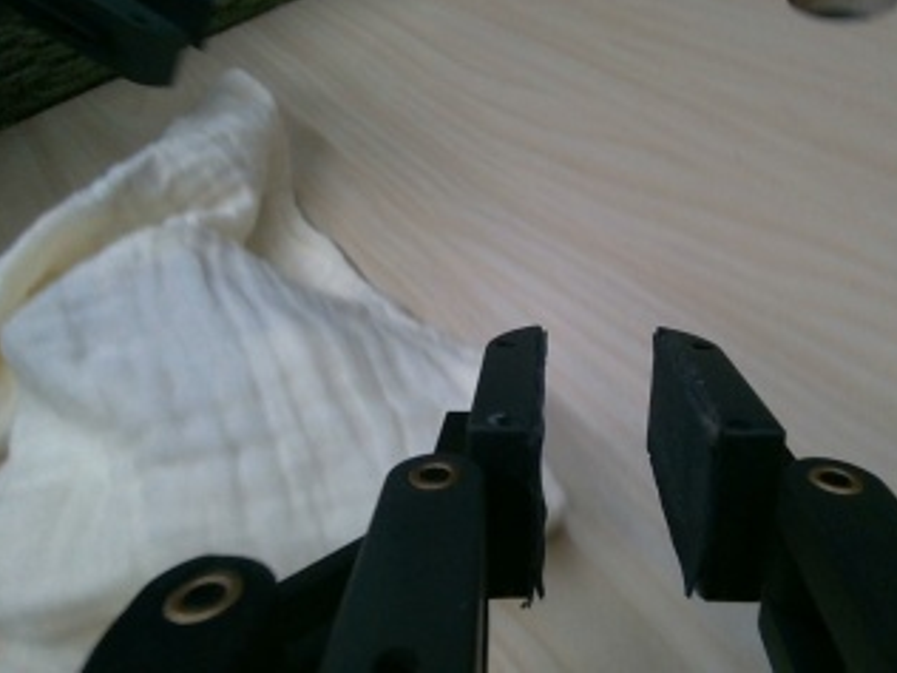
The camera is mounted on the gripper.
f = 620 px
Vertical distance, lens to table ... 148 millimetres
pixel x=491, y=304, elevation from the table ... 0 millimetres
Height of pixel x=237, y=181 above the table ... 23 millimetres
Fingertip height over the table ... 53 millimetres
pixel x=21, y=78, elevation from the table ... 18 millimetres
